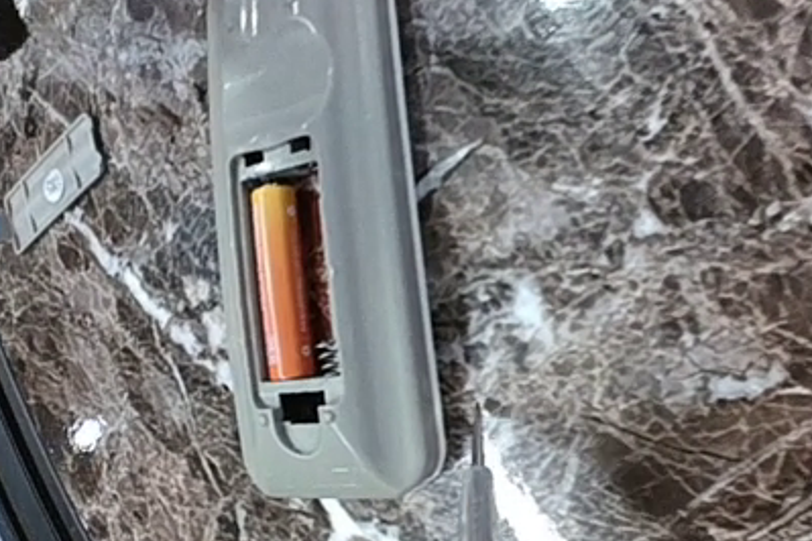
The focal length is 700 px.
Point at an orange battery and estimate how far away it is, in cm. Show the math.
Position in the image: (275, 210)
Opposite edges: (272, 185), (292, 379)
Size in pixels = √((292 - 272)² + (379 - 185)²) = 195 px
Actual size ≈ 4.2 cm
Depth = focal length × actual size / size in pixels = 700 × 4.2 / 195 = 15.1 cm
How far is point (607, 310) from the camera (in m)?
0.141
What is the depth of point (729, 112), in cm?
13.1
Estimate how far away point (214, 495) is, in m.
0.180
